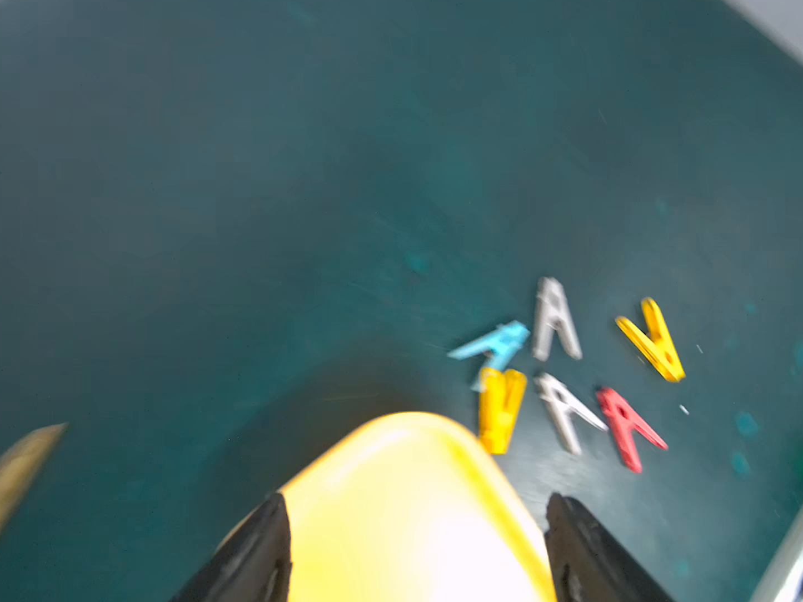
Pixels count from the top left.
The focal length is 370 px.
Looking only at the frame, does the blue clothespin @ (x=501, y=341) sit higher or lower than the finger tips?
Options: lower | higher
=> higher
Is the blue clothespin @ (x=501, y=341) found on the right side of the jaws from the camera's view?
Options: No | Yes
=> Yes
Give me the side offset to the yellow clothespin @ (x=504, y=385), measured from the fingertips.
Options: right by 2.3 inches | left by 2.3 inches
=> right by 2.3 inches
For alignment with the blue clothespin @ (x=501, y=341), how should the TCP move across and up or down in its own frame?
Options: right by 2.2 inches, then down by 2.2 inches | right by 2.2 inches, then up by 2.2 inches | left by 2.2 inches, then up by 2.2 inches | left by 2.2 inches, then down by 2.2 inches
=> right by 2.2 inches, then down by 2.2 inches
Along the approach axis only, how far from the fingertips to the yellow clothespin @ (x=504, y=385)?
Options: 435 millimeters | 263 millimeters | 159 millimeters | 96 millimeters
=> 159 millimeters
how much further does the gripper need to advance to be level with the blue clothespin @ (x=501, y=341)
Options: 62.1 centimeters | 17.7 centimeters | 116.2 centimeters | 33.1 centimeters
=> 17.7 centimeters
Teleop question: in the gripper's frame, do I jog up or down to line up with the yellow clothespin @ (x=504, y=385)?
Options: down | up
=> down
